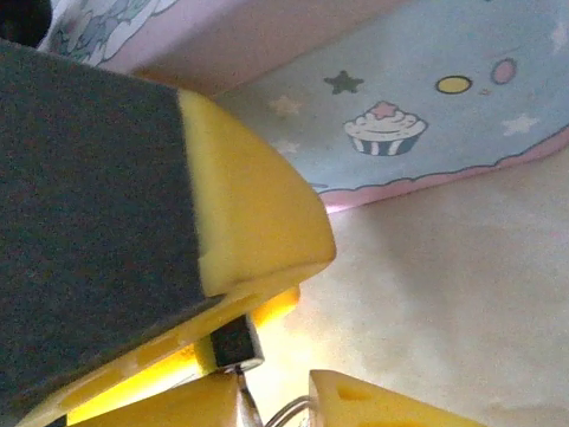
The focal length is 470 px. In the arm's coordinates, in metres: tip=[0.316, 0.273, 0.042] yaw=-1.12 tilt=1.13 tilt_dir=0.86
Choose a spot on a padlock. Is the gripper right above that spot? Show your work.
Padlock: at (235, 343)
Where the gripper would land: (273, 393)
Offset right in the image ≈ -0.001 m
Offset up in the image ≈ 0.008 m
Image right, in the arm's axes = (cos(yaw), sin(yaw)) = (cos(-1.12), sin(-1.12)) = (0.436, -0.900)
Image up, in the arm's axes = (-sin(yaw), cos(yaw)) = (0.900, 0.436)
Move = offset right × image right + offset up × image up = -0.001 × (0.436, -0.900) + 0.008 × (0.900, 0.436) = (0.007, 0.004) m
New position = tip + move = (0.316, 0.273) + (0.007, 0.004) = (0.323, 0.277) m
Distance to move = √(0.007² + 0.004²) = 0.008 m
Lined up (within 0.02 m)? 0.008 < 0.02, so yes
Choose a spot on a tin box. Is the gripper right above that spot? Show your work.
Tin box: at (447, 107)
Where the gripper would land: (273, 393)
Offset right in the image ≈ 0.046 m
Offset up in the image ≈ 0.050 m
Image right, in the arm's axes = (cos(yaw), sin(yaw)) = (cos(-1.12), sin(-1.12)) = (0.436, -0.900)
Image up, in the arm's axes = (-sin(yaw), cos(yaw)) = (0.900, 0.436)
Move = offset right × image right + offset up × image up = 0.046 × (0.436, -0.900) + 0.050 × (0.900, 0.436) = (0.065, -0.020) m
New position = tip + move = (0.316, 0.273) + (0.065, -0.020) = (0.381, 0.253) m
Distance to move = √(0.065² + (-0.020)²) = 0.068 m
Lined up (within 0.02 m)? 0.068 ≥ 0.02, so no
